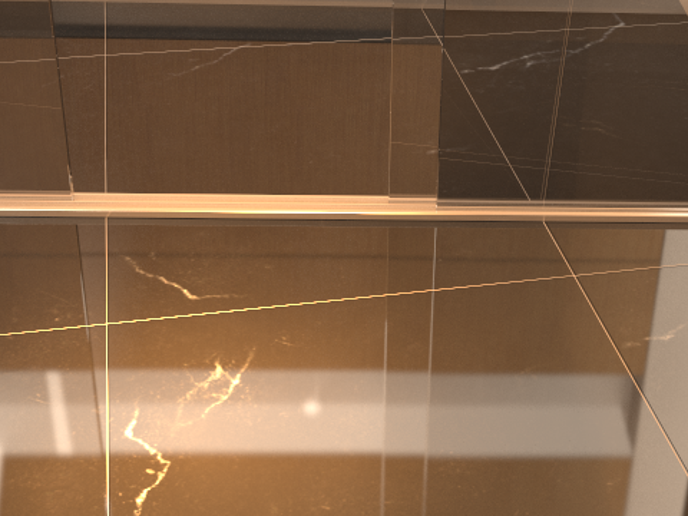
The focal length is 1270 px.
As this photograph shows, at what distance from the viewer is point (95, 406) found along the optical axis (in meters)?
2.44

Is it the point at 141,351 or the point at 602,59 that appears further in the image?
the point at 602,59

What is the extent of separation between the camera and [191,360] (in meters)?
2.55

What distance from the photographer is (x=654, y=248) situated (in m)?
2.87

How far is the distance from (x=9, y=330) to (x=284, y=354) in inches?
22.1

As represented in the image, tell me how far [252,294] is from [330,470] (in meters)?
0.56

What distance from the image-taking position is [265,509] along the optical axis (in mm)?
2208

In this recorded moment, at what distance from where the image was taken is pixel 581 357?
2.54 m

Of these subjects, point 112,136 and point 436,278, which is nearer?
point 436,278

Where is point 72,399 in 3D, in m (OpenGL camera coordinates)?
(-0.51, -0.26, -2.45)

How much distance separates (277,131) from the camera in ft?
11.0

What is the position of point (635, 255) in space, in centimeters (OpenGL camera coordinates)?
(66, 0, -285)

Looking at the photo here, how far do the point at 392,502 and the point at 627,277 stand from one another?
2.83 feet

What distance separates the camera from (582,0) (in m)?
2.68

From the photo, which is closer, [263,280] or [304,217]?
[263,280]

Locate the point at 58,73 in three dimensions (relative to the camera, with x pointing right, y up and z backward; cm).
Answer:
(-63, 41, -284)

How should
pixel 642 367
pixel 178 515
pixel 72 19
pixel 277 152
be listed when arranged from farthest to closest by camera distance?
1. pixel 72 19
2. pixel 277 152
3. pixel 642 367
4. pixel 178 515

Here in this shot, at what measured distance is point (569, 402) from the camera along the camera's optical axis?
2.43 meters

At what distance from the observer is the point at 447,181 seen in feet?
9.63

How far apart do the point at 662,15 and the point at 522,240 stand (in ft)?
1.97

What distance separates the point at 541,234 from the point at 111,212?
1.00 metres

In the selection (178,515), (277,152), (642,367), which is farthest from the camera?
(277,152)

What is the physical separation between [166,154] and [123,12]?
96cm
